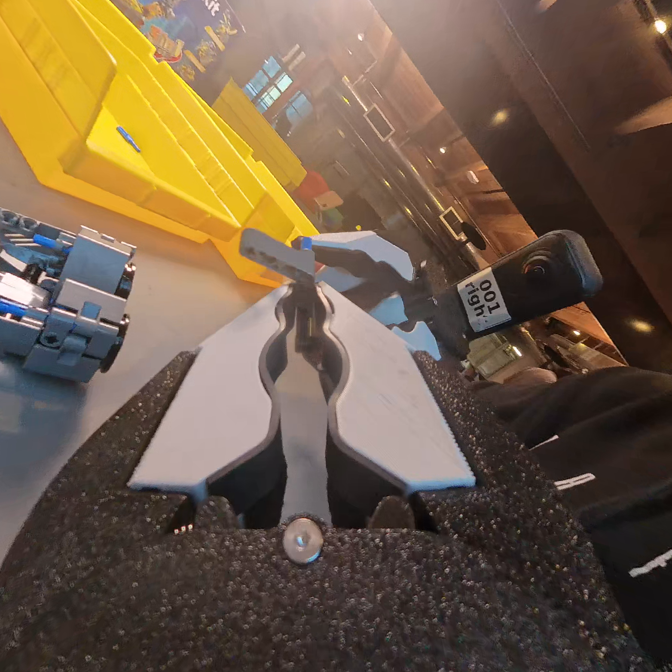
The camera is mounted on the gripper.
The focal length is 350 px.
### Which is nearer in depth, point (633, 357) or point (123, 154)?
Point (123, 154)

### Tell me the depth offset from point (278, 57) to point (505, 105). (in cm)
-53.7 centimeters

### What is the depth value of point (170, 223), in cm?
33.6 centimeters

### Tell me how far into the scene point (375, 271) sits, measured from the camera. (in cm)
20.2 centimeters

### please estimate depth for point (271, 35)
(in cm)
60.2 centimeters

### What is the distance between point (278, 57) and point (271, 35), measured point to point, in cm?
445.2 centimeters

